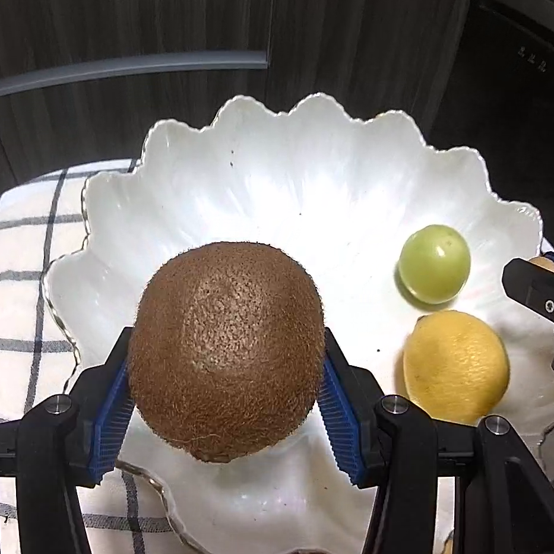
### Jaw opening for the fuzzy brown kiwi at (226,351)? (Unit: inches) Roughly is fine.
2 inches

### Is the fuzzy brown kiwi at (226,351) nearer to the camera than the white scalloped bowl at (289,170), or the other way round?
the fuzzy brown kiwi

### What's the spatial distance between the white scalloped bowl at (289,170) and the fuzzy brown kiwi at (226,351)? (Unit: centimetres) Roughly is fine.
20 centimetres

